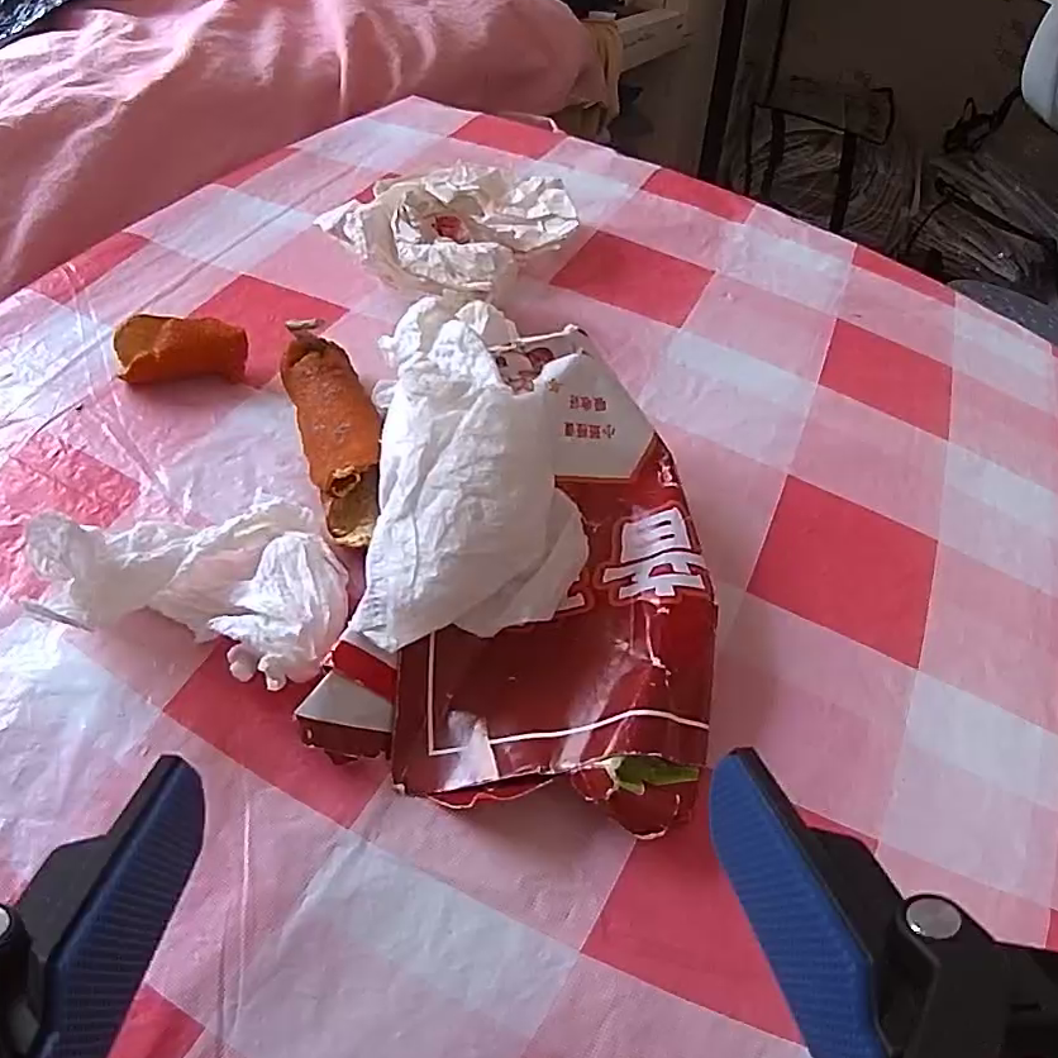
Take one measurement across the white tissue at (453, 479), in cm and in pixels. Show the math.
Real span ≈ 4.2 cm
Edges: (380, 471), (559, 491)
Span in the image = sqrt((559 - 380)^2 + (491 - 471)^2) = 180 px
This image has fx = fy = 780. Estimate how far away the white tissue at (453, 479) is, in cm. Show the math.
Depth = focal length * real span / span in the image = 780 * 4.2 / 180 = 18.2 cm
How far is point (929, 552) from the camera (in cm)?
21.3
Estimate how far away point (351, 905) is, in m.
0.151
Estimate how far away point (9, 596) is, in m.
0.197
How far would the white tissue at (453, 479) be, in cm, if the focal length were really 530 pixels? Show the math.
Depth = focal length * real span / span in the image = 530 * 4.2 / 180 = 12.4 cm
